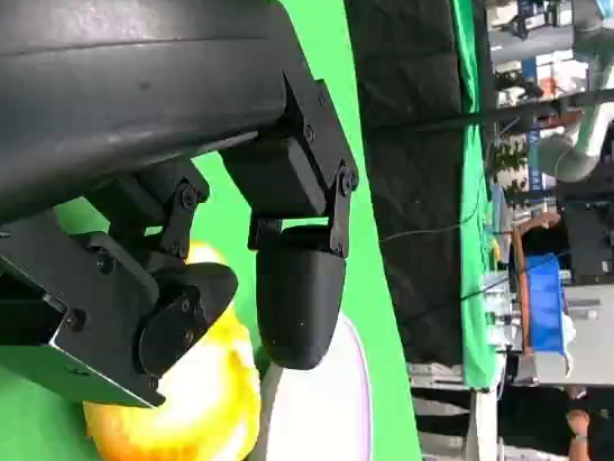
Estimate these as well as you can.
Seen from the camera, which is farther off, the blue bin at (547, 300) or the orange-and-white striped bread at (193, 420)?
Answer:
The blue bin.
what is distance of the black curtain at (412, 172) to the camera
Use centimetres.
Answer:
97.3 cm.
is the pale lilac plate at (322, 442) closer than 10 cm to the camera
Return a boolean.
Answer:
False
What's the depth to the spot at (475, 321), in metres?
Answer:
1.061 m.
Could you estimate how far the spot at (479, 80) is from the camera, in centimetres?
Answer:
103.0 cm.
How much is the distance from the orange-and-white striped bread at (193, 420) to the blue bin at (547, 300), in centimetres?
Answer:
112.9 cm.
